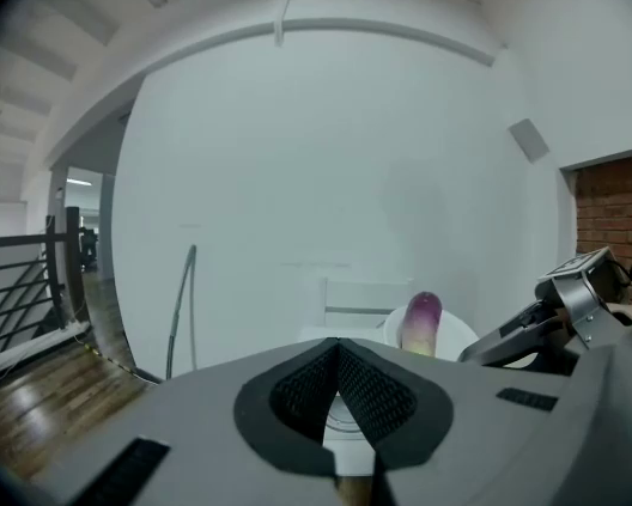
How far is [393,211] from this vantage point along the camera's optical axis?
0.626 m

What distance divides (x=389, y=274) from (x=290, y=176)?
1.739ft

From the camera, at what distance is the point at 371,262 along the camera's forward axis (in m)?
0.650

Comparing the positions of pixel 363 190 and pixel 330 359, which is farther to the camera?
pixel 363 190

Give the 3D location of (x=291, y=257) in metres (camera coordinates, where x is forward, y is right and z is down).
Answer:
(0.678, -0.093, 0.018)

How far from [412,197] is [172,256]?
1.058m

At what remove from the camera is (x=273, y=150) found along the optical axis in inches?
25.46

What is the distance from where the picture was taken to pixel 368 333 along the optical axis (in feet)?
1.821

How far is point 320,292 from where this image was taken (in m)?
0.677

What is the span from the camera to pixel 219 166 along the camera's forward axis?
0.673 m

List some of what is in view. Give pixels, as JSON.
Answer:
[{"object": "black railing", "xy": [8, 294]}, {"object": "brick-faced wall", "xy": [613, 215]}]

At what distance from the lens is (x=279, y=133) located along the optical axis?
0.638 metres

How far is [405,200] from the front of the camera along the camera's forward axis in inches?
24.32

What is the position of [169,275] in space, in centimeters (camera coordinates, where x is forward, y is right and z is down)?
(74.2, -69.8, 10.8)

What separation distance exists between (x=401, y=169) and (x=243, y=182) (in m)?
0.617

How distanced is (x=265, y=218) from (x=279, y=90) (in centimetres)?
56.9

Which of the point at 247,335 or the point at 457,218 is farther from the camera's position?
the point at 247,335
